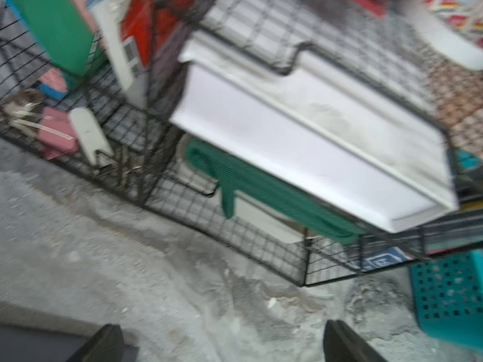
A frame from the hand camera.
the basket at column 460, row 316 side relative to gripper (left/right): right
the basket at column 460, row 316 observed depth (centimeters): 26.5
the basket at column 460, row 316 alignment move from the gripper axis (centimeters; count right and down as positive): [26.3, 14.6]
